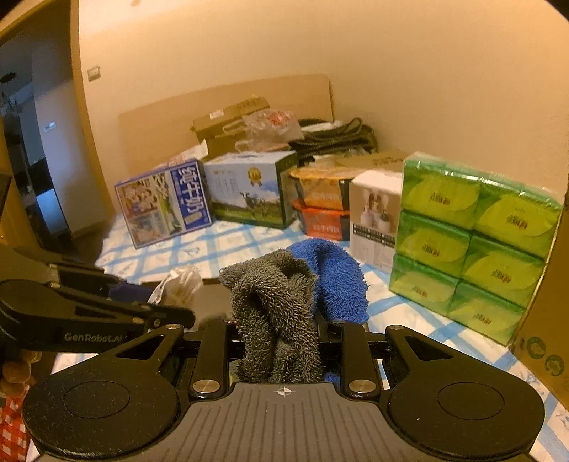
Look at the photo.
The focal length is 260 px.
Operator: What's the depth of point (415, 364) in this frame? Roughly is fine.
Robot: 0.06 metres
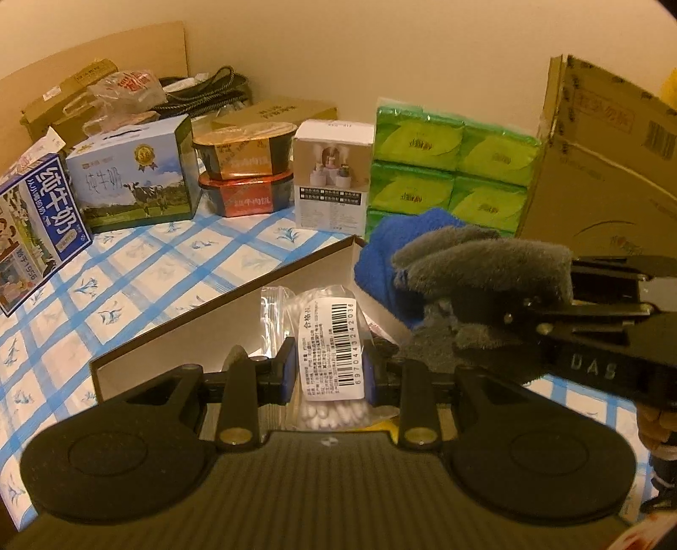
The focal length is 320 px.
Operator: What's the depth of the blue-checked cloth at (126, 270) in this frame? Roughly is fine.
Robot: 0.50 metres
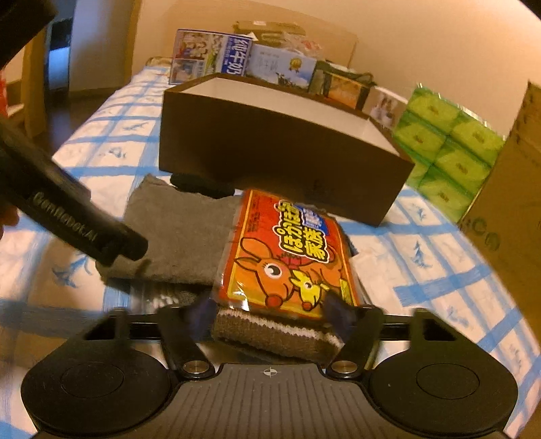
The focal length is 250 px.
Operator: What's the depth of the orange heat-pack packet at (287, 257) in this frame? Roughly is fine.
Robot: 0.18 metres
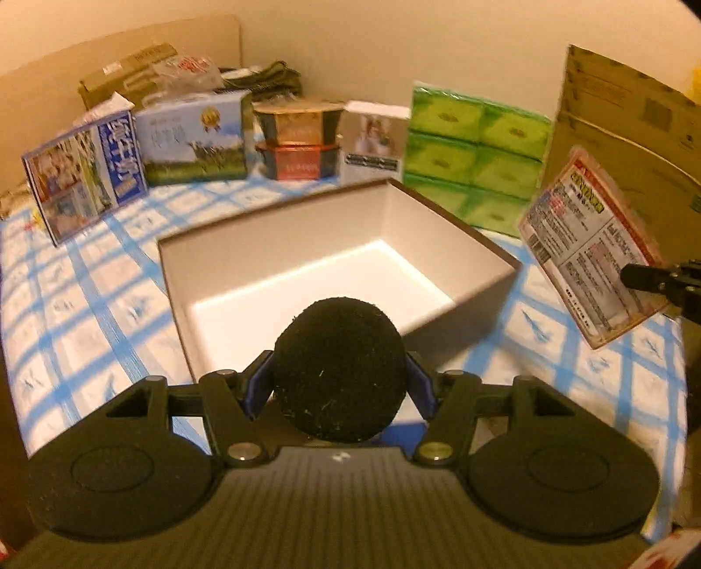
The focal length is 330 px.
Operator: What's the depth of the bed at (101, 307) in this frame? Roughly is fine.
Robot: 0.40 metres
